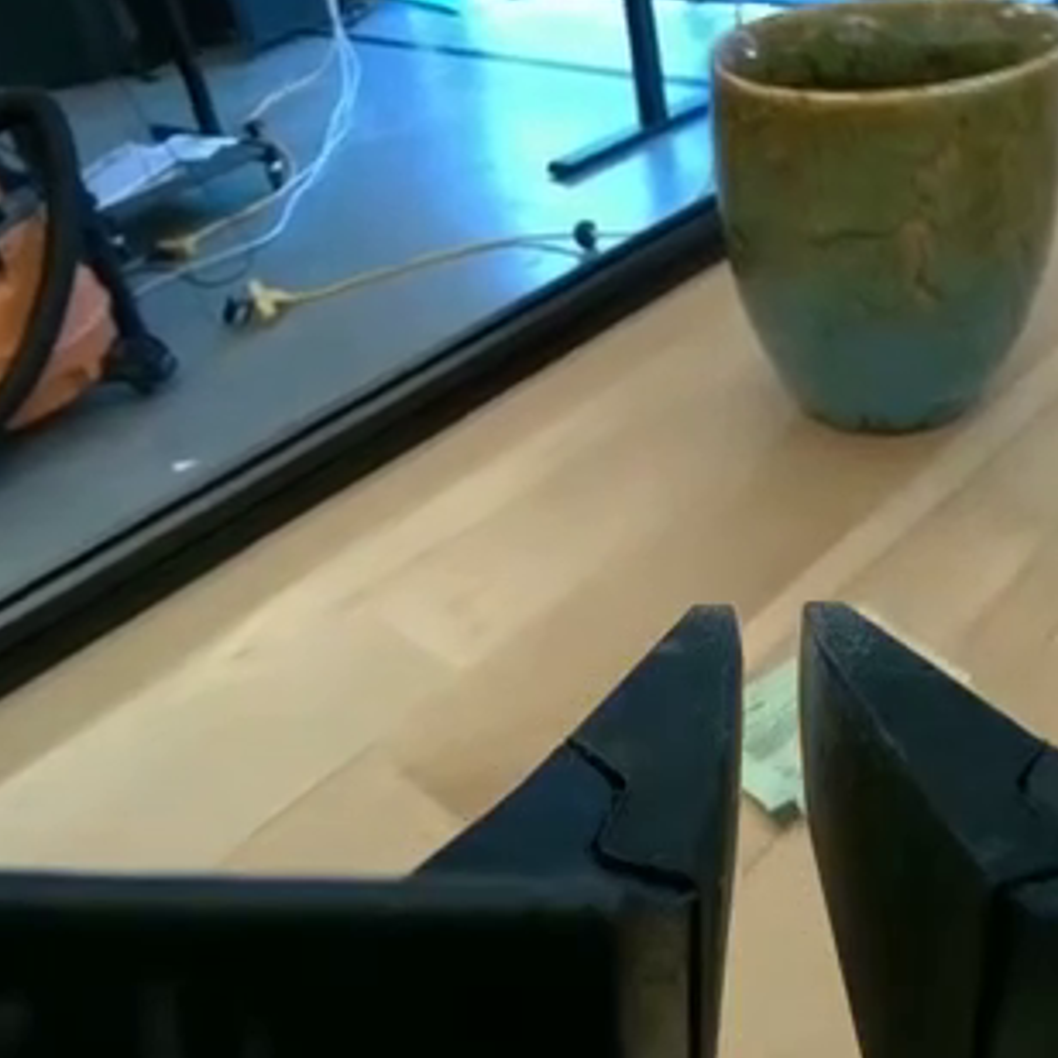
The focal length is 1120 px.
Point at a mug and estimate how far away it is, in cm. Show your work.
Location: (898, 204)
Edge pixels: (723, 212), (1056, 212)
Size in pixels = 1056 - 723 = 333 px
Actual size ≈ 9.2 cm
Distance = focal length * actual size / size in pixels = 1120 * 9.2 / 333 = 30.9 cm
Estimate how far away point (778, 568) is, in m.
0.307
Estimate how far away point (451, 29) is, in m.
4.832
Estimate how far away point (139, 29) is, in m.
3.454
